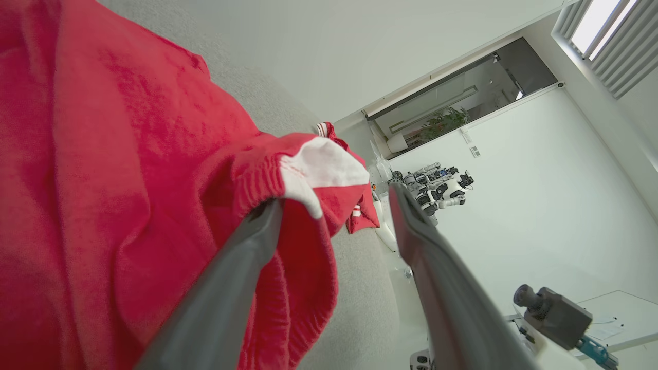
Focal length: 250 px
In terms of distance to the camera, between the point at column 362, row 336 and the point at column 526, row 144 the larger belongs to the point at column 526, row 144.
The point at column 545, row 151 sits 316.0 cm from the camera.
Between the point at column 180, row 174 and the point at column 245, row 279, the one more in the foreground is the point at column 245, row 279.
